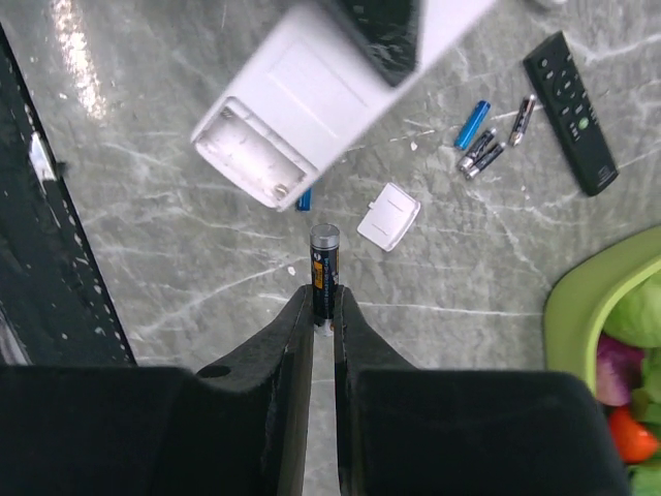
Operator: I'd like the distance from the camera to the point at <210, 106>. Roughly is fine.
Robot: 0.28 metres
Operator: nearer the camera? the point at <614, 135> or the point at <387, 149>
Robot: the point at <387, 149>
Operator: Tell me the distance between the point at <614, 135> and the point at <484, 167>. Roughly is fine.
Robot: 0.15 metres
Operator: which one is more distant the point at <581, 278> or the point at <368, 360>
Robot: the point at <581, 278>
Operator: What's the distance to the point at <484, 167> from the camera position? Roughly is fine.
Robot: 0.35 metres
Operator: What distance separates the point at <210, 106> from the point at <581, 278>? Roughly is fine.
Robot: 0.37 metres
